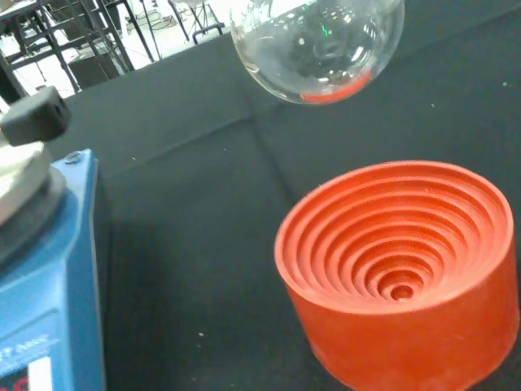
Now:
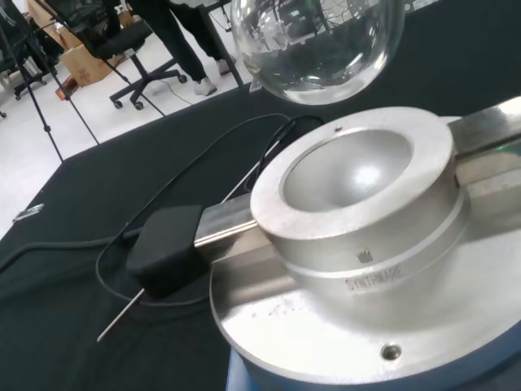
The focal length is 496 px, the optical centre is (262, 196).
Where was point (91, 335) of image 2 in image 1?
out of view
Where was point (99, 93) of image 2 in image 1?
out of view
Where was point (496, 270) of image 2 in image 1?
out of view
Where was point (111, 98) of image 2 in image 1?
out of view
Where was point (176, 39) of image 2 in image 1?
out of view
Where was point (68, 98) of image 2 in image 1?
out of view
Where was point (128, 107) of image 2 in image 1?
out of view
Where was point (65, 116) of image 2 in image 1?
out of view
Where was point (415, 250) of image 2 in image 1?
out of view
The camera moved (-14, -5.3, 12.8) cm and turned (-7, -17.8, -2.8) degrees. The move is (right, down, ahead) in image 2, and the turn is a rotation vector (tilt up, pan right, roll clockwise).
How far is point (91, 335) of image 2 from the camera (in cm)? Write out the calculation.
Same point in image 1: out of view, so can't triangulate
Estimated depth: about 38.7 cm
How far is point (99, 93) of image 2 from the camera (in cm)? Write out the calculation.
Same point in image 1: out of view, so can't triangulate
Estimated depth: about 492.9 cm
